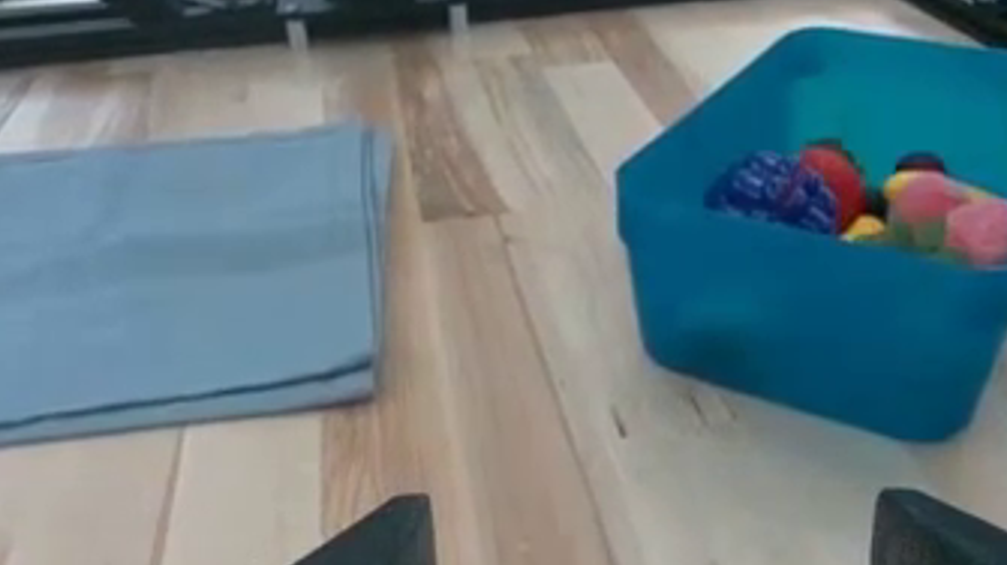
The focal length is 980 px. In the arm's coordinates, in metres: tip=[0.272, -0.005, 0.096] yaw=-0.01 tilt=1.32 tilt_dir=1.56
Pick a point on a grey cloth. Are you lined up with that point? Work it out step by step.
Grey cloth: at (100, 290)
Spot straight below the gripper: below the picture
Error right in the picture ≈ -0.195 m
Error up in the picture ≈ 0.251 m
Picture right, in the arm's axes = (cos(yaw), sin(yaw)) = (cos(-0.01), sin(-0.01)) = (1.000, -0.010)
Picture up, in the arm's axes = (-sin(yaw), cos(yaw)) = (0.010, 1.000)
Move = error right × picture right + error up × picture up = -0.195 × (1.000, -0.010) + 0.251 × (0.010, 1.000) = (-0.192, 0.253) m
Target = tip + move = (0.272, -0.005) + (-0.192, 0.253) = (0.080, 0.248) m
Distance to move = √((-0.192)² + 0.253²) = 0.318 m
Lined up (within 0.02 m)? 0.318 ≥ 0.02, so no
